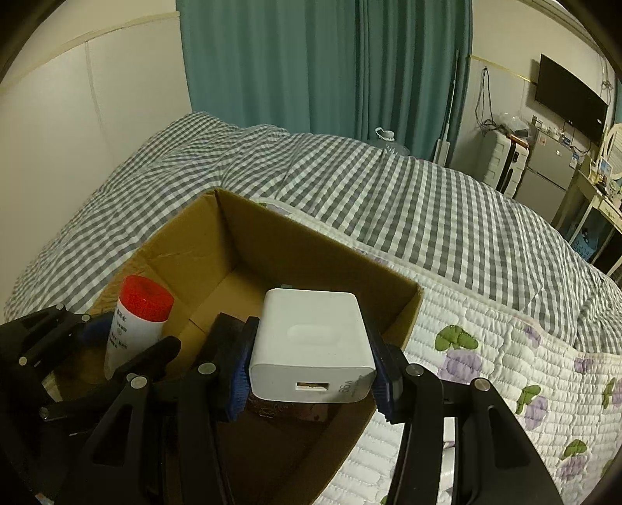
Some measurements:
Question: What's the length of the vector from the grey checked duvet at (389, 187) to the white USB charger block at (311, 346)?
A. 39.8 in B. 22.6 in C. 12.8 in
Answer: C. 12.8 in

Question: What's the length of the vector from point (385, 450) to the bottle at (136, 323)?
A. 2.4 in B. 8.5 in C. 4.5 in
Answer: B. 8.5 in

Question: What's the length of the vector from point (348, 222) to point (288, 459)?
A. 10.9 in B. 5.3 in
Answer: A. 10.9 in

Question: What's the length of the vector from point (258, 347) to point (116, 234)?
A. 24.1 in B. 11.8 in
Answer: B. 11.8 in

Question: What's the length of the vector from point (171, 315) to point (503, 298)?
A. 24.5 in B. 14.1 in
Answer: B. 14.1 in

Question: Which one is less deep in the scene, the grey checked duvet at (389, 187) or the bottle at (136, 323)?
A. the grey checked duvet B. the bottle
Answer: B. the bottle

